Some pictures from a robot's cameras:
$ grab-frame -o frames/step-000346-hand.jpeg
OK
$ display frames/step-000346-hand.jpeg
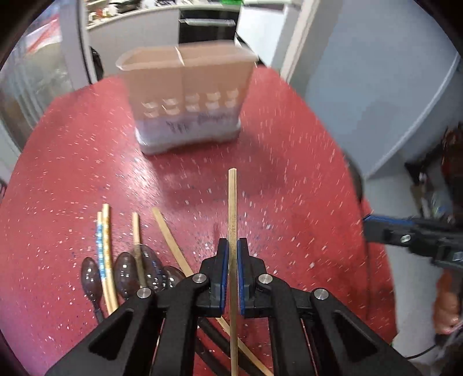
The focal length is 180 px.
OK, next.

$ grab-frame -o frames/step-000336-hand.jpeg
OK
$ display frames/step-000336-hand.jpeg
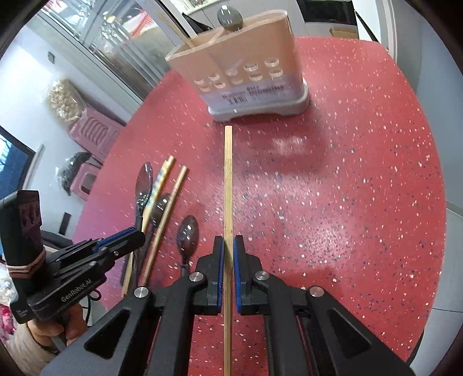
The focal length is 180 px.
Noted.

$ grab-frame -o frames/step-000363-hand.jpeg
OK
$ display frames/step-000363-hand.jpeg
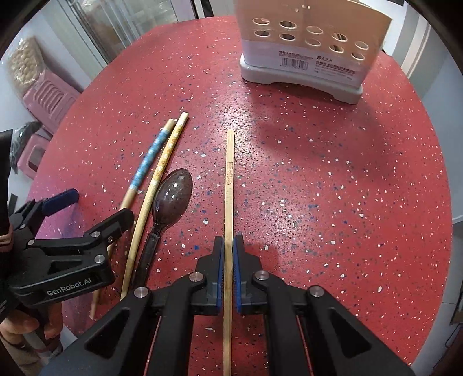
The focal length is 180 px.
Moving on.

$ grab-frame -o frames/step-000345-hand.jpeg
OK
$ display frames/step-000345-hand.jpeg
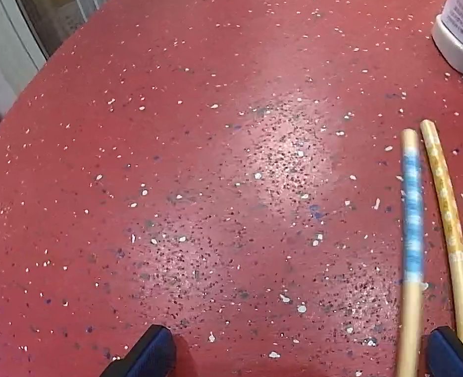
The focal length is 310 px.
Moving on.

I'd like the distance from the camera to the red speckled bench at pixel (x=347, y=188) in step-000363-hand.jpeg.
The depth at the red speckled bench at pixel (x=347, y=188) in step-000363-hand.jpeg is 127 mm.
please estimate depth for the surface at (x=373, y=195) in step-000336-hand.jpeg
The distance between the camera and the surface at (x=373, y=195) in step-000336-hand.jpeg comes out to 127 mm.
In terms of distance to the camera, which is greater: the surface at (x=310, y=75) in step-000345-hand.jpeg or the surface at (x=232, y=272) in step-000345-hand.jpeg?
In terms of distance to the camera, between the surface at (x=310, y=75) in step-000345-hand.jpeg and the surface at (x=232, y=272) in step-000345-hand.jpeg the larger belongs to the surface at (x=310, y=75) in step-000345-hand.jpeg.
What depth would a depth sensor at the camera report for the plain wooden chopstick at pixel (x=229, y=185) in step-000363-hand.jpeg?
Looking through the camera, the plain wooden chopstick at pixel (x=229, y=185) in step-000363-hand.jpeg is about 141 mm away.
